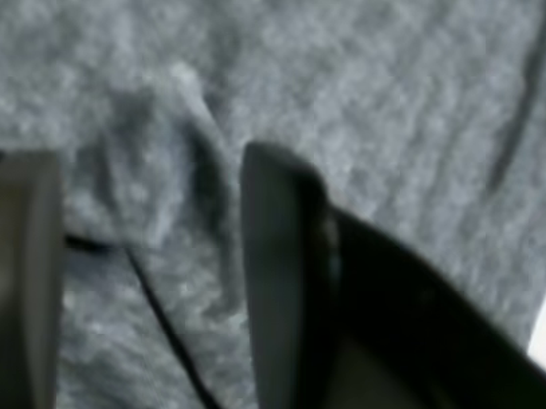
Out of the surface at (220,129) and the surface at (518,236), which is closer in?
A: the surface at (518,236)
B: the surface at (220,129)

B

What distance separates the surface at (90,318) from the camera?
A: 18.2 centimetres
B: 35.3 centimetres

A

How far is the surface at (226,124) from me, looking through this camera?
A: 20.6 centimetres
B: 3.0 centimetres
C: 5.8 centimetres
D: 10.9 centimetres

A

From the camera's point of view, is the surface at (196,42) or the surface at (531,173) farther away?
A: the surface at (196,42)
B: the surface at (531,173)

B

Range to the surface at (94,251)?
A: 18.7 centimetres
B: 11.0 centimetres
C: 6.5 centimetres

A

